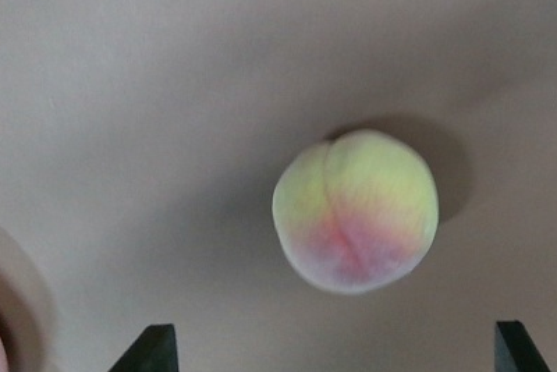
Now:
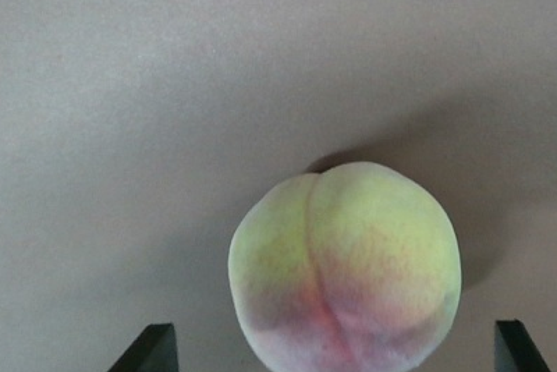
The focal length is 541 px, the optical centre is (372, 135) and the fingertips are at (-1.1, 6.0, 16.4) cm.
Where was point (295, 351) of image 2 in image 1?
[321, 262]
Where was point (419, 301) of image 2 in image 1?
[405, 224]
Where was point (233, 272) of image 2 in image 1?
[276, 213]
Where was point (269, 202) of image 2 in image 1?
[297, 164]
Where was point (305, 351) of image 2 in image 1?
[328, 262]
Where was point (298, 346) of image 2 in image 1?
[323, 258]
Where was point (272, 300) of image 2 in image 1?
[304, 229]
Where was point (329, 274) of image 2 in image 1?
[342, 210]
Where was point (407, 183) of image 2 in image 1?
[395, 143]
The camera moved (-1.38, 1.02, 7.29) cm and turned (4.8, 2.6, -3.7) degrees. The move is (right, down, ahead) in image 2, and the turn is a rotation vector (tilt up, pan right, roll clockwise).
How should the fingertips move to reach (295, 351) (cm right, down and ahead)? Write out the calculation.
Match in image 1: (321, 262)
Lens distortion: small
Corrected for the turn = (321, 262) rotated by (-4.8, -2.6, 3.7) degrees = (285, 307)
Disparity in y = 307 - 351 = -44 px
Pixels from centre = 307 - 135 = 172 px
Depth = (focal length × move down - pixels from centre × move ahead) / disparity = (541 × 1.02 - 172 × 7.29) / (-44) = (551.82 - 1253.88) / (-44) = -702.06 / (-44) = 16.0 cm
Right of the camera = (x - centre x) × depth / focal length = (295 - 372) × 16.0 / 541 = -2.3 cm
Down from the camera = (y - centre y) × depth / focal length = (351 - 135) × 16.0 / 541 = 6.4 cm
From the fingertips = (right, down, depth) - fingertips = (-2.3, 6.4, 16.0) - (-1.1, 6.0, 16.4) = (-1.2, 0.4, -0.4) cm
Between the fingers? yes
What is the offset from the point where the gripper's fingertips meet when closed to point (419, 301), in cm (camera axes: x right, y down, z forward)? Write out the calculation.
Match in image 1: (405, 224)
Lens distortion: small
Corrected for the turn = (405, 224) rotated by (-4.8, -2.6, 3.7) degrees = (373, 272)
Disparity in x = 373 - 419 = -46 px
Pixels from centre = 373 - 372 = 1 px
Depth = (focal length × move right - pixels from centre × move ahead) / disparity = (541 × (-1.38) - 1 × 7.29) / (-46) = (-746.58 - 7.29) / (-46) = -753.87 / (-46) = 16.4 cm
Right of the camera = (x - centre x) × depth / focal length = (419 - 372) × 16.4 / 541 = 1.4 cm
Down from the camera = (y - centre y) × depth / focal length = (301 - 135) × 16.4 / 541 = 5.0 cm
From the fingertips = (right, down, depth) - fingertips = (1.4, 5.0, 16.4) - (-1.1, 6.0, 16.4) = (2.5, -1.0, 0.0) cm
Between the fingers? maybe
